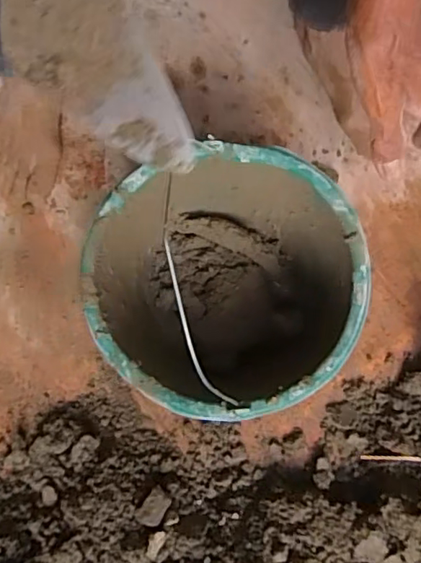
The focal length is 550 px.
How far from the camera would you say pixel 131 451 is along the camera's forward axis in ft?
2.123

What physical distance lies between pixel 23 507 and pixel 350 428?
38.7 centimetres

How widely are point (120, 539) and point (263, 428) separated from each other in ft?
0.660

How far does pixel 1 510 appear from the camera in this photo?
634mm

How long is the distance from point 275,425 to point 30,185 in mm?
434

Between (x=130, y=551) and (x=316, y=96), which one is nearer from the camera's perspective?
(x=130, y=551)

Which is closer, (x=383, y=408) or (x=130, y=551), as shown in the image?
(x=130, y=551)

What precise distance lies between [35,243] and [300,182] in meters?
0.360

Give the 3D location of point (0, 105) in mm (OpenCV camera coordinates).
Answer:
(-278, -233, 739)

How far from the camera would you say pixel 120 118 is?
36.5 centimetres

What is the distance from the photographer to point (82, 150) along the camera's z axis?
2.441 feet

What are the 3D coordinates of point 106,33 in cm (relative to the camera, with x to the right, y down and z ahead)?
(-6.4, -15.3, 34.2)

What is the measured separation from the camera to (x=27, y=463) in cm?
65.0

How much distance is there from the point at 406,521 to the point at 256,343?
24.4 cm

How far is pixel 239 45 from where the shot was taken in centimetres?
76.8

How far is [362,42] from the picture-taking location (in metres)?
0.352

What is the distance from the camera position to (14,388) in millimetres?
684

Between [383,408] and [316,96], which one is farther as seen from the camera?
[316,96]

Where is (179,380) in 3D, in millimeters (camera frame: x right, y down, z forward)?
(-34, 111, 624)

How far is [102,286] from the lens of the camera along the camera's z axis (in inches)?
21.31

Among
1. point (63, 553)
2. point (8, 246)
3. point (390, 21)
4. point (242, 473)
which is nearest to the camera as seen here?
point (390, 21)

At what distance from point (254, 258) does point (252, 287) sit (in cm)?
3.5

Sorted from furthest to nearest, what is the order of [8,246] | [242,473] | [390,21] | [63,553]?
[8,246] → [242,473] → [63,553] → [390,21]
